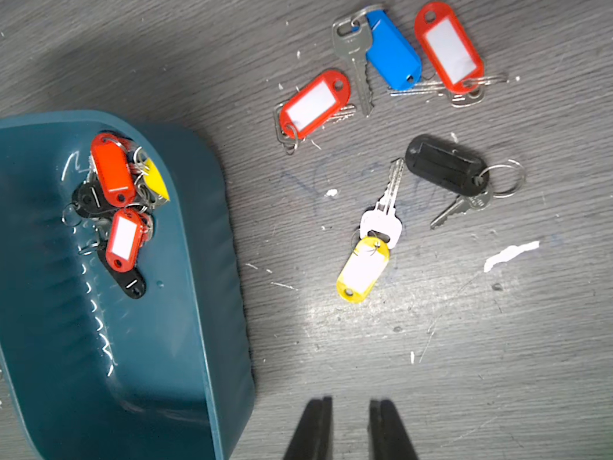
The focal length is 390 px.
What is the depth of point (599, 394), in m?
0.233
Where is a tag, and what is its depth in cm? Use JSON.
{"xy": [457, 63], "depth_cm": 21.0}
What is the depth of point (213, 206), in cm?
23.9
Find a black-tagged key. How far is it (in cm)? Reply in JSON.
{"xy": [437, 159], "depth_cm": 22.5}
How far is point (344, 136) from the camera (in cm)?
24.0
